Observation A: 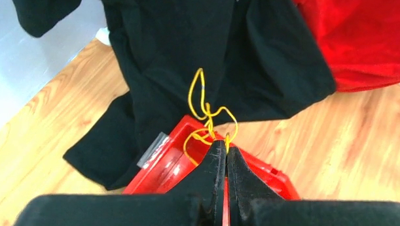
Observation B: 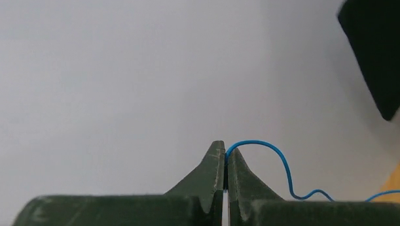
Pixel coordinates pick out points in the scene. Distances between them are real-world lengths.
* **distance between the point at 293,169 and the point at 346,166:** 13.7 cm.
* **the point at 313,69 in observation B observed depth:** 59.8 cm.
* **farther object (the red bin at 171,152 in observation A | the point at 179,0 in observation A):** The red bin at 171,152 in observation A.
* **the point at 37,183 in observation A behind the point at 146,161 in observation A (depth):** 6.6 cm.
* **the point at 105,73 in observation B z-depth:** 55.5 cm.
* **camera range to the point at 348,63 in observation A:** 39.8 cm.
